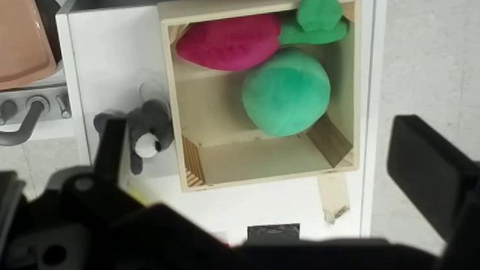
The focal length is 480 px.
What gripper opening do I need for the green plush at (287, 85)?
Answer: around 6.4 cm
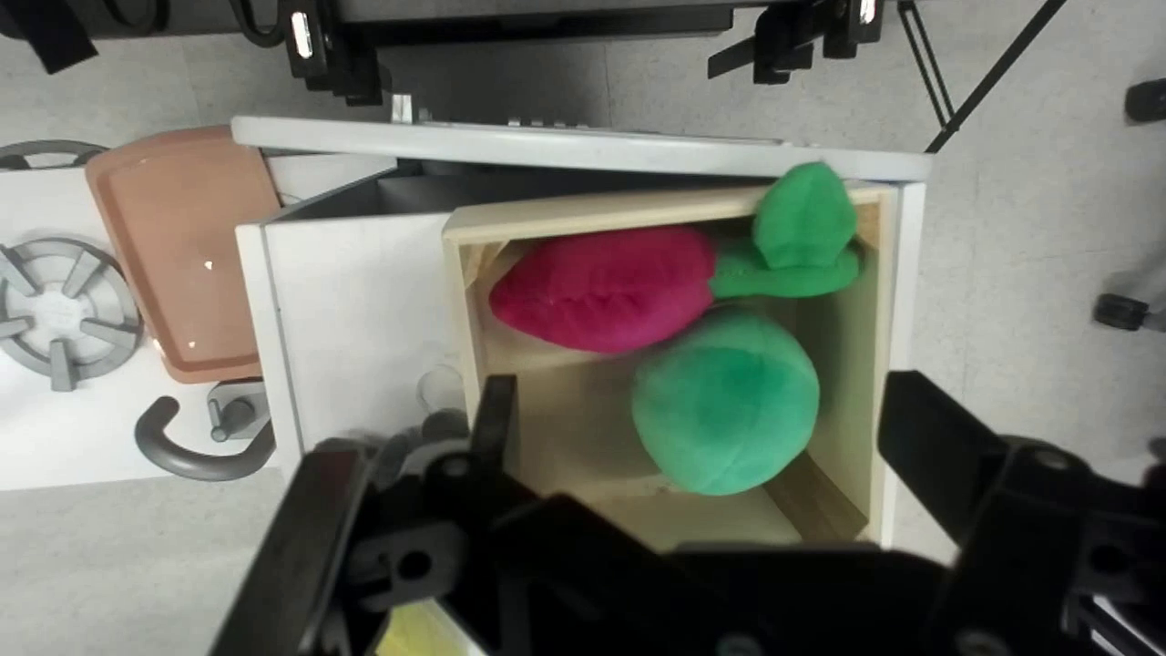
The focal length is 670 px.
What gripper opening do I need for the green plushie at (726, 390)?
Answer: around 6.3 cm
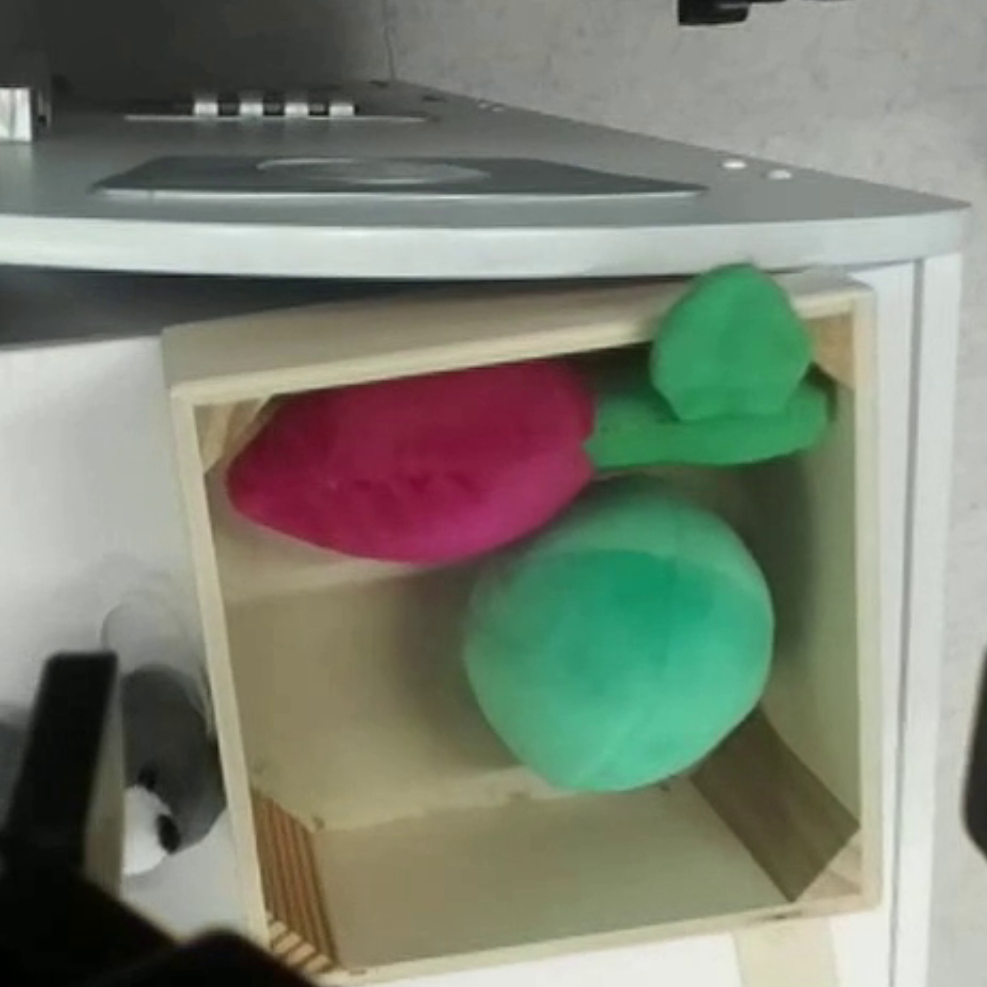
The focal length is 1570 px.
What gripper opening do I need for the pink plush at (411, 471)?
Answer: around 3.8 cm
